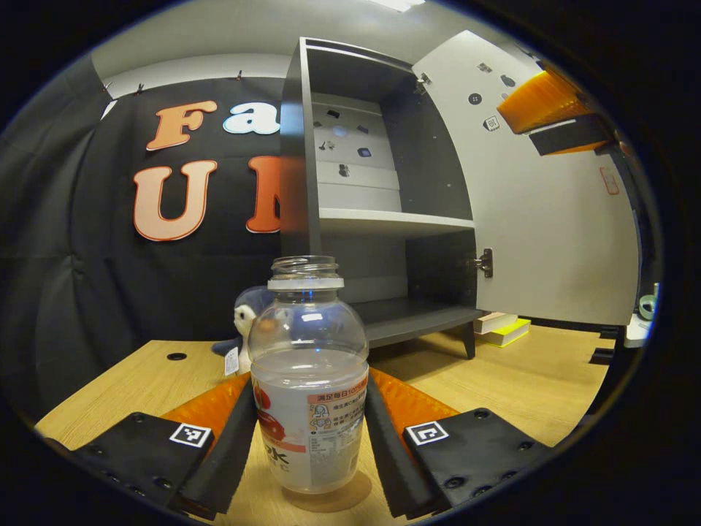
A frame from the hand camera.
| nearer item, the surface at (x=298, y=267) vs the surface at (x=310, y=157) | surface at (x=298, y=267) |
| the surface at (x=223, y=420) depth (meters) | 0.072 |
| the surface at (x=437, y=319) z distance from camera (meters) | 0.410 |
| the surface at (x=185, y=286) depth from viewpoint (meters) | 0.607 |
| the surface at (x=184, y=277) camera distance (meters) | 0.606 |
| the surface at (x=176, y=212) to the surface at (x=223, y=420) dist (meters) | 0.787 |
| the surface at (x=176, y=212) distance from viewpoint (meters) | 0.597 |
